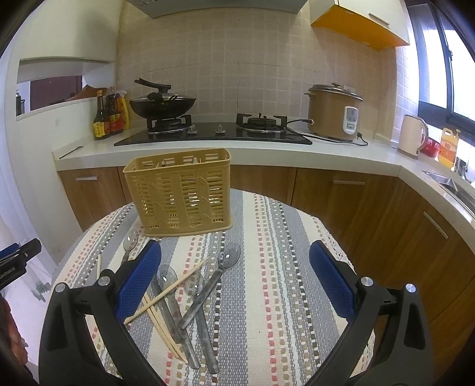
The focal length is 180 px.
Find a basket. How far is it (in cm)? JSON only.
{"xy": [180, 192], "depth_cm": 29.6}
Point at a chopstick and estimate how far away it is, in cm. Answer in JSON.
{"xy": [196, 267], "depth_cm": 27.9}
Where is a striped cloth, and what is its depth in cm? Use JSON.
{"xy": [274, 324], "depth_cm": 19.1}
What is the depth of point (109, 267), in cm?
25.8
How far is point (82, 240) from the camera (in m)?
0.304
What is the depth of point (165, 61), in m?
0.817
